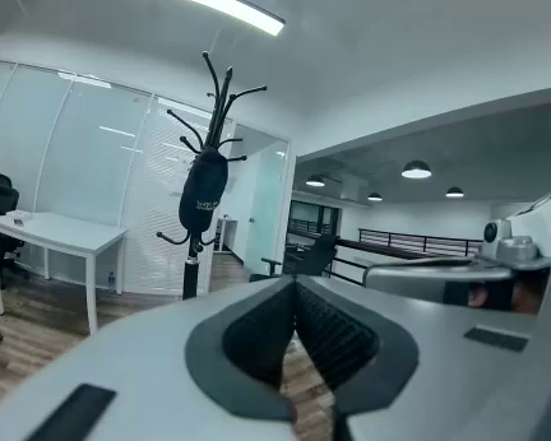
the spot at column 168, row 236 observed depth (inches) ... 85
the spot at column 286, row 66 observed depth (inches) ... 89
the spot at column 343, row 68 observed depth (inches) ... 80
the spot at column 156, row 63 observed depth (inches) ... 69
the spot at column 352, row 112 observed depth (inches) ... 76
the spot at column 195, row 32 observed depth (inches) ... 64
